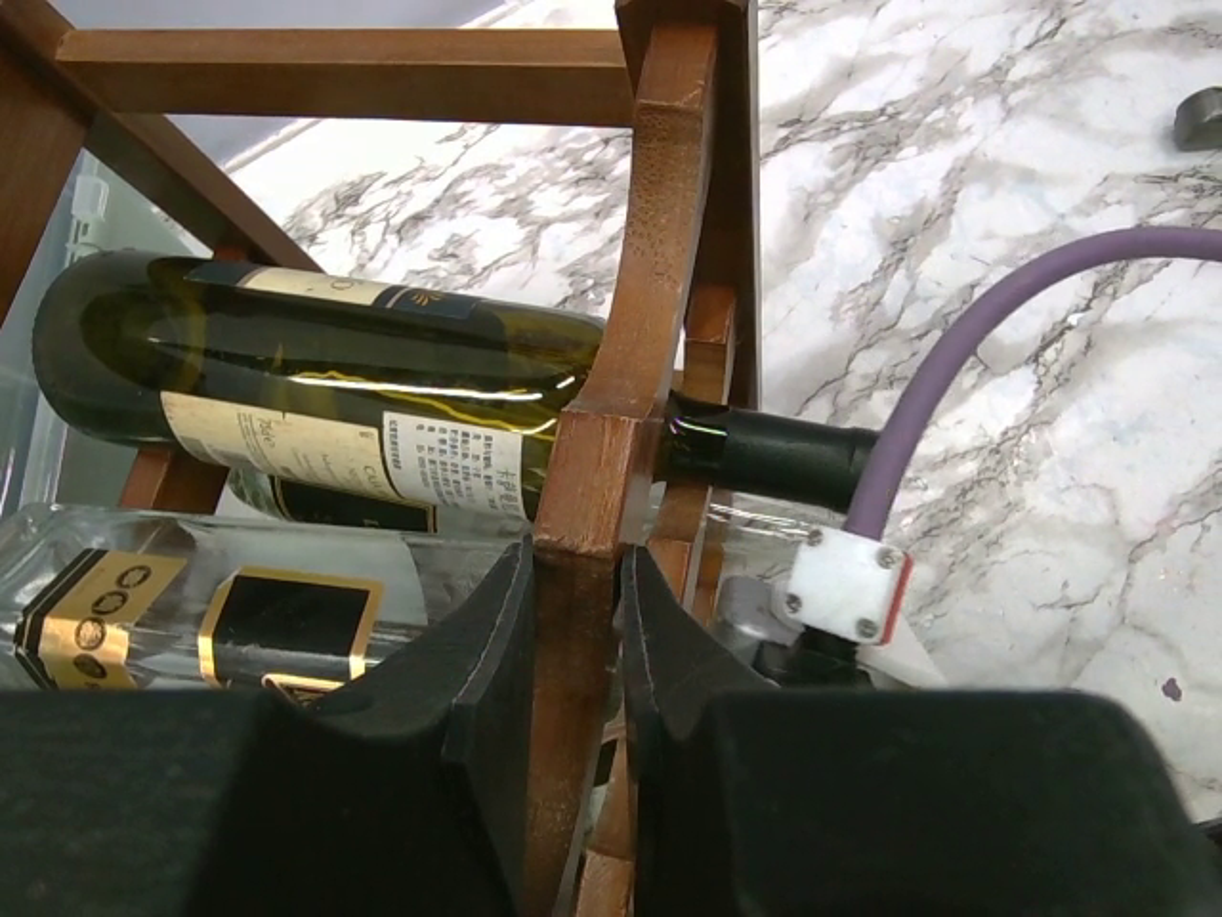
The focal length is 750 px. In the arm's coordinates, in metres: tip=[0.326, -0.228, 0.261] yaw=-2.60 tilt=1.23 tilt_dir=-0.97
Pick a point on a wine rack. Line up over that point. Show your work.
Wine rack: pixel (673, 77)
Where the gripper would land: (583, 562)
Error right in the image ≈ 0.022 m
Error up in the image ≈ 0.099 m
Image right, in the arm's axes = (cos(yaw), sin(yaw)) = (cos(-2.60), sin(-2.60)) = (-0.857, -0.516)
Image up, in the arm's axes = (-sin(yaw), cos(yaw)) = (0.516, -0.857)
Move = error right × image right + error up × image up = 0.022 × (-0.857, -0.516) + 0.099 × (0.516, -0.857) = (0.032, -0.096) m
Target = tip + move = (0.326, -0.228) + (0.032, -0.096) = (0.358, -0.324) m
Distance to move = √(0.032² + (-0.096)²) = 0.101 m
Lined up before moving (within 0.02 m)? 0.101 ≥ 0.02, so no
